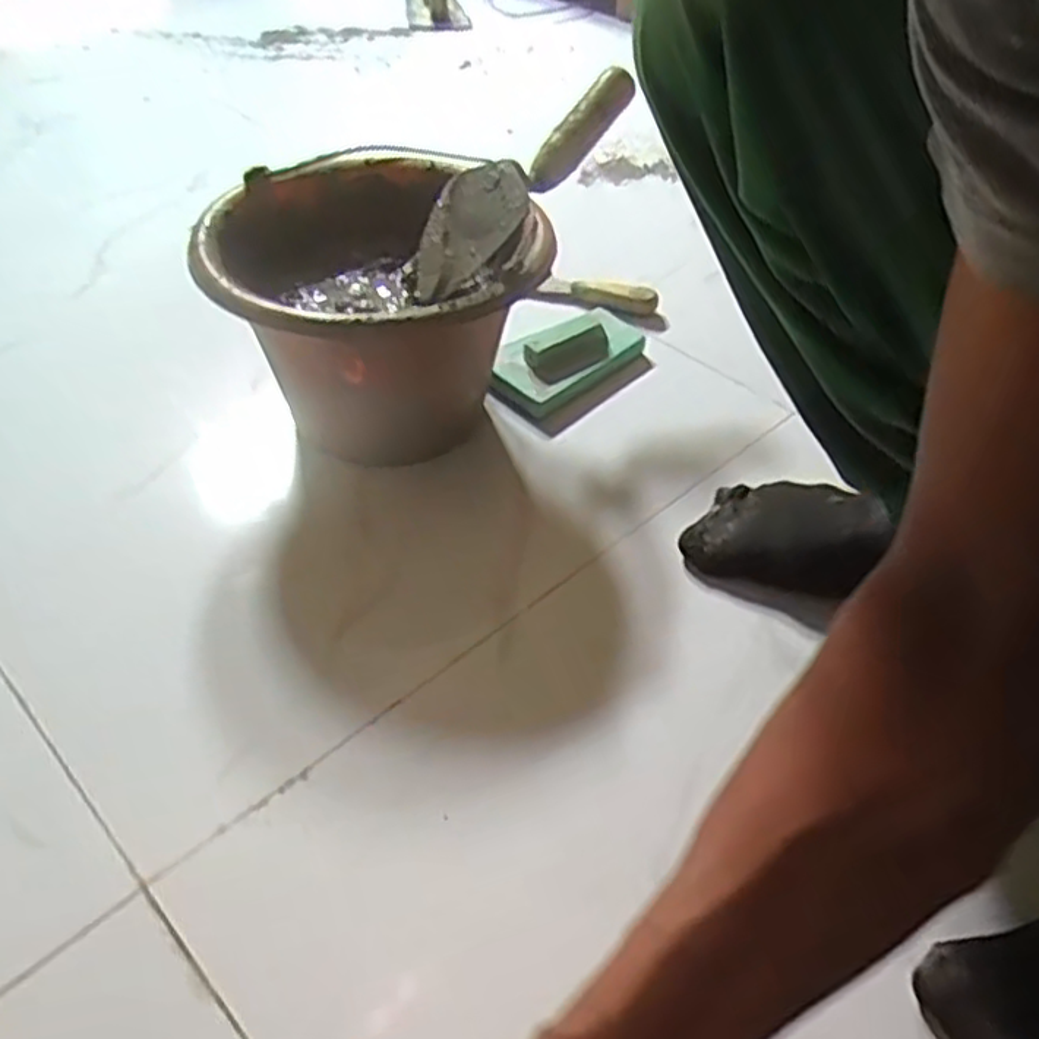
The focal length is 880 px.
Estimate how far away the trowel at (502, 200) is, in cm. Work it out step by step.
Opposite edges: (619, 66), (415, 300)
Real span ≈ 24.1 cm
Span in pixels = √((619 - 415)² + (300 - 66)²) = 310 px
Distance from the camera = focal length · real span / span in pixels = 880 · 24.1 / 310 = 68.4 cm
